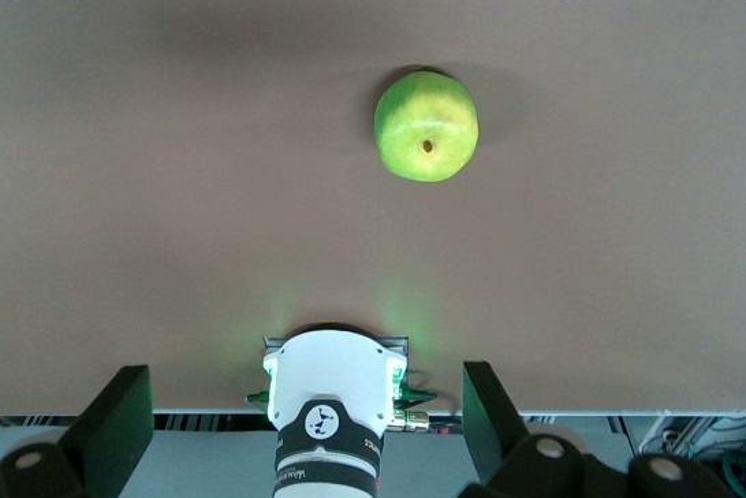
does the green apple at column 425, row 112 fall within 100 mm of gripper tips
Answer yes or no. no
